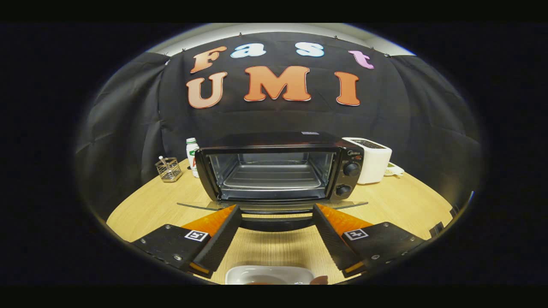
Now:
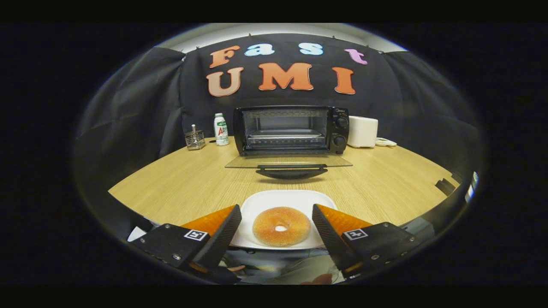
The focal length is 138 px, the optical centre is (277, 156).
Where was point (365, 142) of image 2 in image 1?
[373, 177]
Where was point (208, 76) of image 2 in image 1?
[188, 83]
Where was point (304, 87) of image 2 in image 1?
[299, 97]
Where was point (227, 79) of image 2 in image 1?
[208, 87]
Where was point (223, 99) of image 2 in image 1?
[204, 111]
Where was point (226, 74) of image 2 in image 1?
[207, 80]
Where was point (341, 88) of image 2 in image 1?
[343, 98]
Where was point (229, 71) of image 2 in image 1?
[211, 77]
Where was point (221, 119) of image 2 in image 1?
[194, 147]
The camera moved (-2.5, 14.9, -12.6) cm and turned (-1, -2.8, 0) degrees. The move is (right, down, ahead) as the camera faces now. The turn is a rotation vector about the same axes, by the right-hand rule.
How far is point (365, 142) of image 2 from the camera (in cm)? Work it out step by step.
Same point in image 1: (373, 177)
Lens distortion: too large to triangulate
Depth by eye ≈ 50.2 cm
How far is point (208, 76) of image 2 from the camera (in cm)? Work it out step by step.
Same point in image 1: (188, 83)
Lens distortion: too large to triangulate
Depth by eye ≈ 81.8 cm
